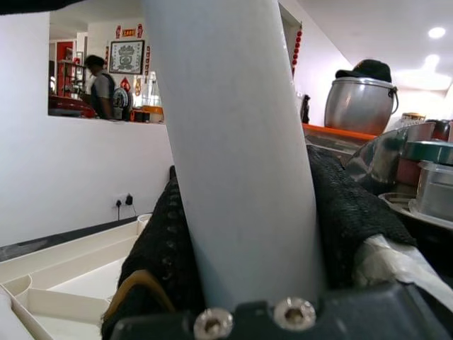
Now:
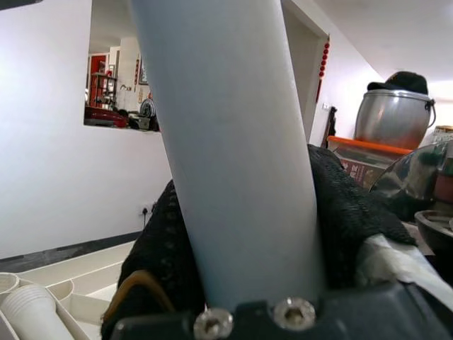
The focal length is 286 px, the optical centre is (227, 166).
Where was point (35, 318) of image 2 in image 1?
out of view
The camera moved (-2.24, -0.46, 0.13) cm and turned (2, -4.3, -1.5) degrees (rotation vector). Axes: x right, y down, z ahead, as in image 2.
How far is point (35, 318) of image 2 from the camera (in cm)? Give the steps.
In image 1: out of view, so can't triangulate
Estimated depth ≈ 30.1 cm
